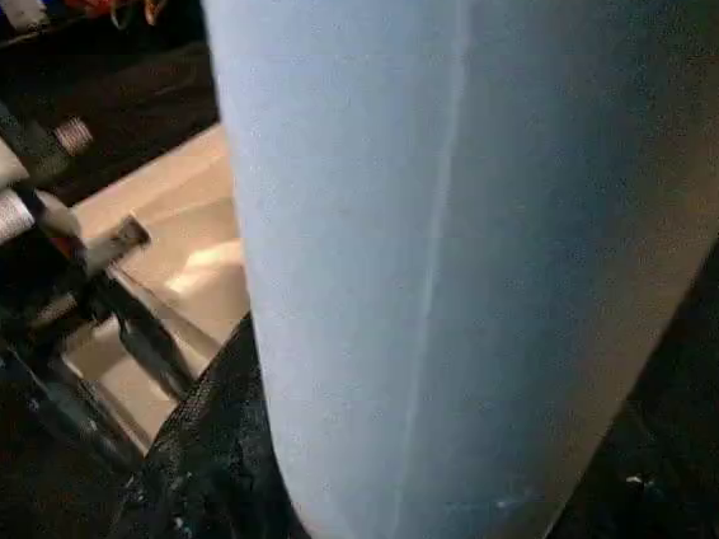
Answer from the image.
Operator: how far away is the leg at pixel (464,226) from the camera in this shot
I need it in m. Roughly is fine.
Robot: The range from the camera to the leg at pixel (464,226) is 0.04 metres.
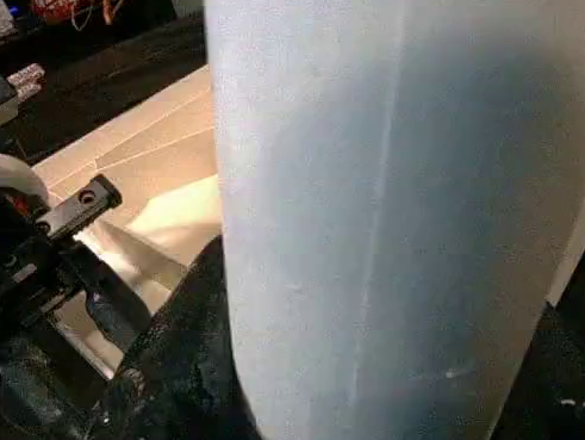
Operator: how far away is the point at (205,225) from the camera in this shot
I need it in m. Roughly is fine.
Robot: The range from the camera to the point at (205,225) is 0.30 metres.
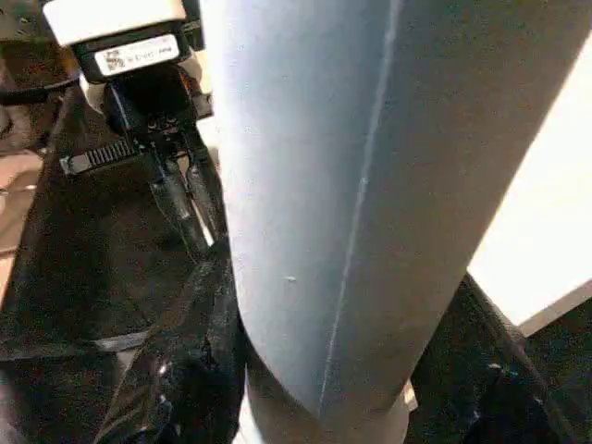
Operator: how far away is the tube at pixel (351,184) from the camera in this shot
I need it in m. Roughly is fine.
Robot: The range from the camera to the tube at pixel (351,184) is 0.04 metres.
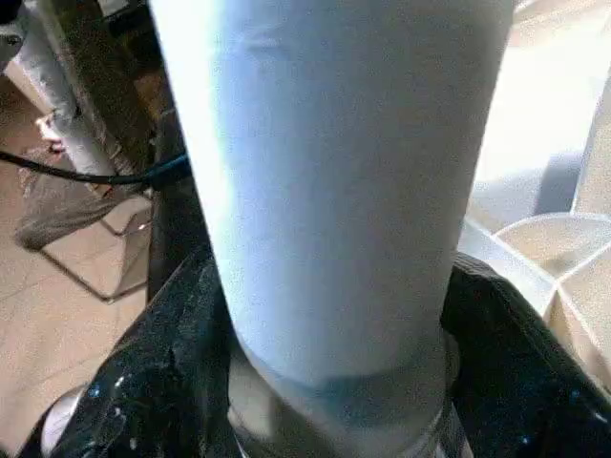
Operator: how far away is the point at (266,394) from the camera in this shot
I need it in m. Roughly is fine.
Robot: The range from the camera to the point at (266,394) is 0.07 metres.
